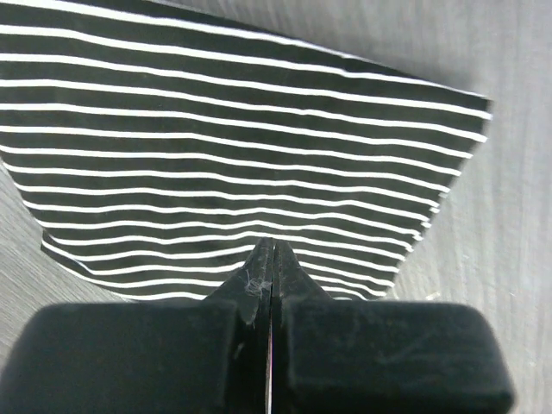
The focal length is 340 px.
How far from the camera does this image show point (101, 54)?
0.142 metres

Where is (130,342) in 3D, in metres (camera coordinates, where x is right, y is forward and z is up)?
(-0.014, 0.032, -0.013)

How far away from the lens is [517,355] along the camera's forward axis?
0.999 ft

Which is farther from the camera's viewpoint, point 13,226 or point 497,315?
point 497,315

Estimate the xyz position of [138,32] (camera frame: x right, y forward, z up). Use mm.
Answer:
(-57, 139, 73)

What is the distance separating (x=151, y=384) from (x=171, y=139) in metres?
0.148

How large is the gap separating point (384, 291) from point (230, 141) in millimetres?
141

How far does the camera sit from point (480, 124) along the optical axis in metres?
0.162

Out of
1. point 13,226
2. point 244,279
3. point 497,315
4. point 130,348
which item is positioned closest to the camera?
point 130,348

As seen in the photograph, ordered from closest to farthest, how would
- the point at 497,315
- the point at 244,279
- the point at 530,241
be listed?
1. the point at 244,279
2. the point at 530,241
3. the point at 497,315

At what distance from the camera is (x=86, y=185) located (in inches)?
6.96

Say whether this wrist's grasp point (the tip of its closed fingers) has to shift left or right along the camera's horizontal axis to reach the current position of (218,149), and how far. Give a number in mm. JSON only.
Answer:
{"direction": "left", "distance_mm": 26}

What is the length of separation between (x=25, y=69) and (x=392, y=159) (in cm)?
17.3

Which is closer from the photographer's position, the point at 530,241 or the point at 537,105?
the point at 537,105

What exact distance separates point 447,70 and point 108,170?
0.175 metres

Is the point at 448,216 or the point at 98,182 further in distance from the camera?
the point at 448,216

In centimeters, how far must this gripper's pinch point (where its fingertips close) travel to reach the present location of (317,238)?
5.5

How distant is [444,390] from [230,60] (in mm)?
145

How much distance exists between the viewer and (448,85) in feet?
0.543

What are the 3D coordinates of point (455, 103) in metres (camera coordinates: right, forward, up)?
(0.084, 0.157, 0.050)

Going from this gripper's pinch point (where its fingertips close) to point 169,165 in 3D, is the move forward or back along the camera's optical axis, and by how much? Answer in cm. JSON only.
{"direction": "forward", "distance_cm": 2.2}

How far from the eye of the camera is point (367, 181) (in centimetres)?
17.8

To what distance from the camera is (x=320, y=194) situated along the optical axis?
0.181 metres

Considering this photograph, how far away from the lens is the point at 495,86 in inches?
6.61

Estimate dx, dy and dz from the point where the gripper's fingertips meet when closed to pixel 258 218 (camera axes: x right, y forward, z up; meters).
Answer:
(-0.008, 0.040, 0.011)

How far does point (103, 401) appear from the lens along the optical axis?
2.9cm

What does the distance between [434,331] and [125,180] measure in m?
0.173
